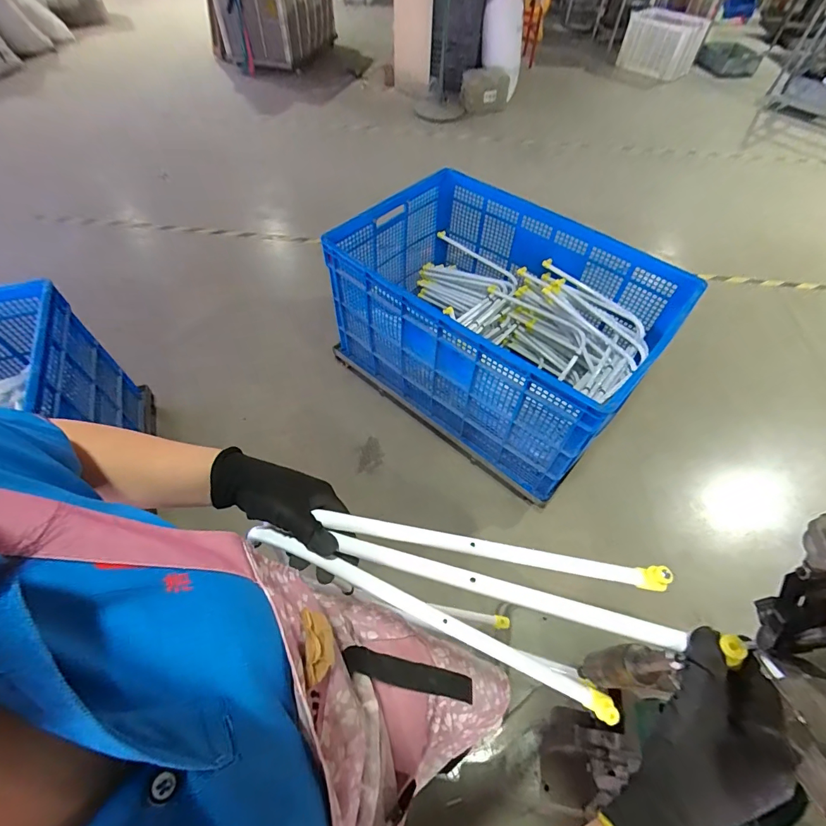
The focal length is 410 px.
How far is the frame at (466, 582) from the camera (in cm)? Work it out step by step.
Opposite edges: (248, 533), (747, 653)
Actual span ≈ 49.9 cm
Span in pixels = √((747 − 248)² + (653 − 533)²) = 513 px
Depth = focal length × actual span / span in pixels = 410 × 49.9 / 513 = 39.9 cm
